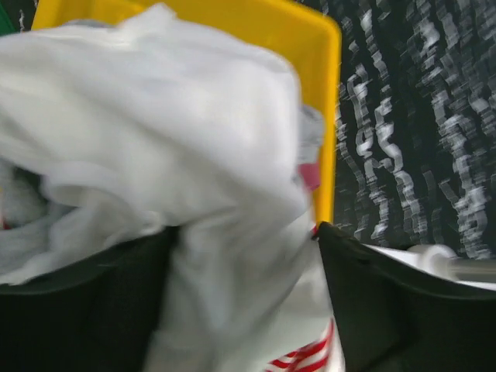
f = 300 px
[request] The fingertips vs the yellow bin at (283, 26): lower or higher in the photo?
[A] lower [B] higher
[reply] A
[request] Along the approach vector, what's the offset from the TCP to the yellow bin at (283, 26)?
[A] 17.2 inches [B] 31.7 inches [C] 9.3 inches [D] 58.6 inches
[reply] C
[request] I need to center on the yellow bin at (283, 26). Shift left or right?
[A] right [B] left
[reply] A
